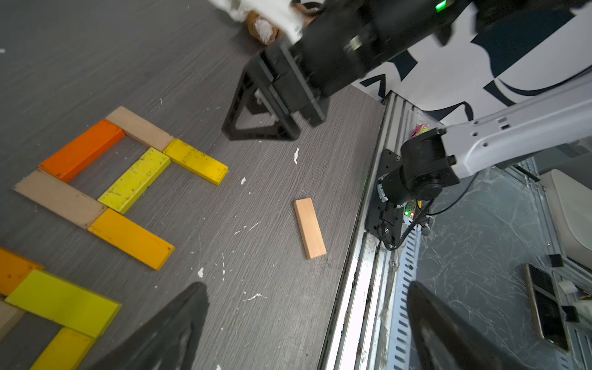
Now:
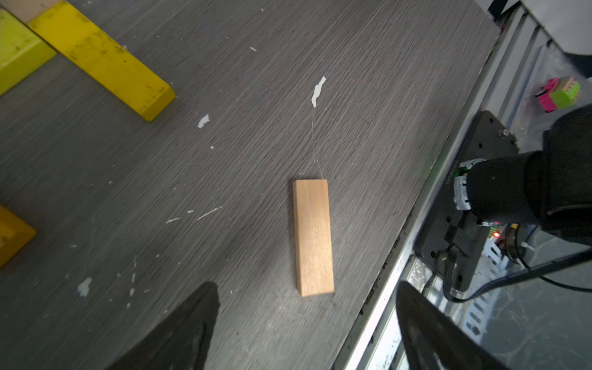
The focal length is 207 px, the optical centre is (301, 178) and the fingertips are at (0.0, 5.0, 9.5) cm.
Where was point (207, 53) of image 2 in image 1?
[238, 148]
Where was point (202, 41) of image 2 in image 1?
[235, 142]
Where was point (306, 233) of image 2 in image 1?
[306, 226]
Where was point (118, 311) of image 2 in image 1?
[219, 283]
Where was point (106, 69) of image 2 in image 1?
[199, 164]
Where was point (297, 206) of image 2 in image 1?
[298, 213]
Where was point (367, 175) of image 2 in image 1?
[331, 193]
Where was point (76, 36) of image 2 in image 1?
[183, 152]
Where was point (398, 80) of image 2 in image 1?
[336, 142]
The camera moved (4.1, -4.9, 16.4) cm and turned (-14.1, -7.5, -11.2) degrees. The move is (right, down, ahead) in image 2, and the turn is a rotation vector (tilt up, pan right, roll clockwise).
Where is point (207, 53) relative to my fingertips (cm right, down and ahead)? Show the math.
Match in image 1: (238, 148)
Lens distortion: small
Without the rotation = (238, 148) rotated by (14.1, 7.5, 11.2) degrees = (275, 85)
Parallax in x = 275 - 207 = 68 px
Pixels from centre = 275 - 301 = -26 px
Depth = (focal length · move right - pixels from centre · move ahead) / parallax = (207 · 4.1 - (-26) · 16.4) / 68 = (848.7 - (-426.4)) / 68 = 1275.1 / 68 = 18.8 cm
Right of the camera ≈ -8.6 cm
Down from the camera ≈ -10.6 cm
From the fingertips = (right, down, depth) - fingertips = (-8.6, -10.6, 18.8) - (0.0, 5.0, 9.5) = (-8.6, -15.6, 9.3) cm
If I closed now, would that point be between the fingertips? no
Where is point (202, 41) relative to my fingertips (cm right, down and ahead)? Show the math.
Match in image 1: (235, 142)
Lens distortion: small
Without the rotation = (235, 142) rotated by (14.1, 7.5, 11.2) degrees = (273, 78)
Parallax in x = 273 - 202 = 71 px
Pixels from centre = 273 - 301 = -28 px
Depth = (focal length · move right - pixels from centre · move ahead) / parallax = (207 · 4.1 - (-28) · 16.4) / 71 = (848.7 - (-459.2)) / 71 = 1307.9 / 71 = 18.4 cm
Right of the camera ≈ -8.9 cm
Down from the camera ≈ -11.4 cm
From the fingertips = (right, down, depth) - fingertips = (-8.9, -11.4, 18.4) - (0.0, 5.0, 9.5) = (-8.9, -16.4, 8.9) cm
If I closed now, would that point be between the fingertips? no
